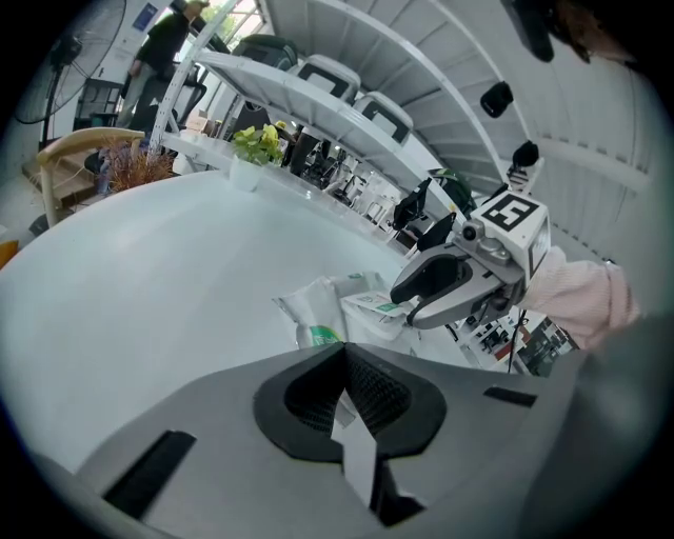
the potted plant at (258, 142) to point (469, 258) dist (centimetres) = 42.6
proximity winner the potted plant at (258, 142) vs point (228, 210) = point (228, 210)
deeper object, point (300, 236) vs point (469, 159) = point (469, 159)
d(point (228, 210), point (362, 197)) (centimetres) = 455.1
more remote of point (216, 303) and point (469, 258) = point (469, 258)
